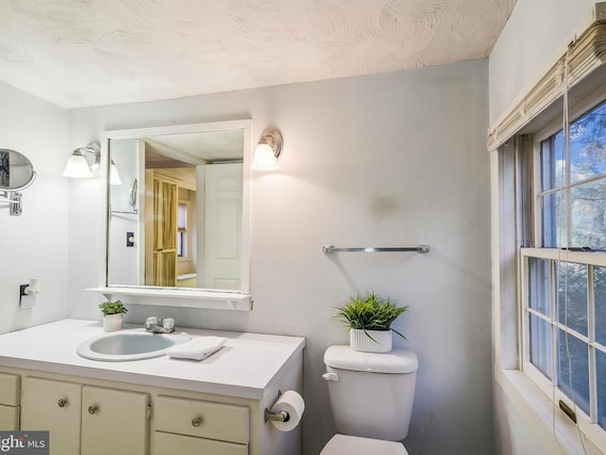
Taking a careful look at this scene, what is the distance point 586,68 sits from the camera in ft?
2.19

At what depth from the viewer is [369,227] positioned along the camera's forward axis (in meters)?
1.57

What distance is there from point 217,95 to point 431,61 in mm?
1161

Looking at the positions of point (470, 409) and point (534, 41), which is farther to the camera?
point (470, 409)

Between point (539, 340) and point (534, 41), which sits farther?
point (539, 340)

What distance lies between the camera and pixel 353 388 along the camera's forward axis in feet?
4.50

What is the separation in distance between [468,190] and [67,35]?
1.87 metres

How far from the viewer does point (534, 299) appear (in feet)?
3.89

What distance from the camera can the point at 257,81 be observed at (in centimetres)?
169

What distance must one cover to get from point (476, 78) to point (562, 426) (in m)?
1.40

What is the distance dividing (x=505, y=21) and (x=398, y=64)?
0.45 metres

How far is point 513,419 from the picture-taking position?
1.14 meters

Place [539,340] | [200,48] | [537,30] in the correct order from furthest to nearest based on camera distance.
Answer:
1. [200,48]
2. [539,340]
3. [537,30]

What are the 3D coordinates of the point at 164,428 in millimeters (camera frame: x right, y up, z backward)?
(-531, -777, -1231)

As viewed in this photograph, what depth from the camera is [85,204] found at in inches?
82.2

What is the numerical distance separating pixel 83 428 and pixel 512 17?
92.1 inches

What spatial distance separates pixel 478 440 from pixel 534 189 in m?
1.16

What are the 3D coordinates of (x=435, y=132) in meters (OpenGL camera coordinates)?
(0.65, 0.46, -1.49)

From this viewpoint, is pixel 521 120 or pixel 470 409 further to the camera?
pixel 470 409

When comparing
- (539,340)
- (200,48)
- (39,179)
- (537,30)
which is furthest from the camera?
(39,179)

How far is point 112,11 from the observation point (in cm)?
119

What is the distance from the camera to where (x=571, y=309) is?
0.92 metres

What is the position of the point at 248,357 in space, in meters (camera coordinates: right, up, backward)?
(-0.24, -0.57, -1.39)
